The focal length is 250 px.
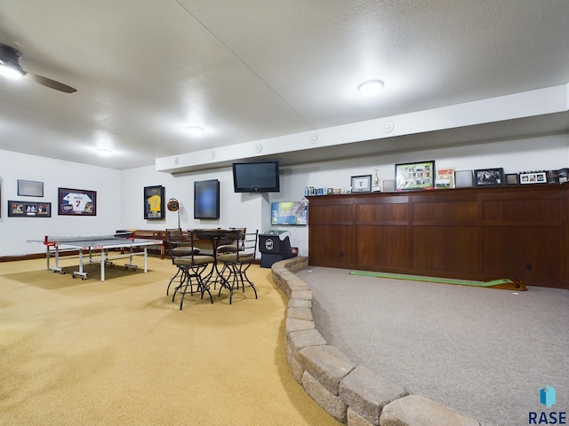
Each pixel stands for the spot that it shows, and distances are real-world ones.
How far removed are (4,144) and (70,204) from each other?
2.20 meters

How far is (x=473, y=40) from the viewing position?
2.37 meters

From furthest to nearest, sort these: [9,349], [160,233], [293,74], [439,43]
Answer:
1. [160,233]
2. [293,74]
3. [439,43]
4. [9,349]

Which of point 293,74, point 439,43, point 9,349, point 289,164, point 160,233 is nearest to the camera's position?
point 9,349

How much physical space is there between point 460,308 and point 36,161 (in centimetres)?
1007

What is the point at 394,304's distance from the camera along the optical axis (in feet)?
9.61

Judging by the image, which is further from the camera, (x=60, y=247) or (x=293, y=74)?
(x=60, y=247)

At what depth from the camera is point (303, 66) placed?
9.11ft

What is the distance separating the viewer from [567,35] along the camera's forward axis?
227 centimetres

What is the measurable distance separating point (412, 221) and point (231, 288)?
3.36 m

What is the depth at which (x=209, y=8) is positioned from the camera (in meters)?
2.02

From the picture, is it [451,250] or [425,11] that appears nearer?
[425,11]

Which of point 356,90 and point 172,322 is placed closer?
point 172,322

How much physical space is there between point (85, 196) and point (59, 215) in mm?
907

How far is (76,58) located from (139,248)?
6286mm

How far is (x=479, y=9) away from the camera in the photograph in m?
2.03

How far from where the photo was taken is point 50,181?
23.4 feet

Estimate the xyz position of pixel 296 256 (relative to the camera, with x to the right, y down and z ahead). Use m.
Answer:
(0.28, 1.01, 5.78)

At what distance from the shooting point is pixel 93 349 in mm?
1982

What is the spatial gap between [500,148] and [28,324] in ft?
22.4

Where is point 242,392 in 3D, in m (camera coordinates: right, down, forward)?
(-0.25, 1.07, 1.48)

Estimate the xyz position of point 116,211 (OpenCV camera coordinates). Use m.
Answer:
(-5.95, -0.05, 8.74)

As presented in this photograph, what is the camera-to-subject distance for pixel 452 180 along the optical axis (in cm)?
436
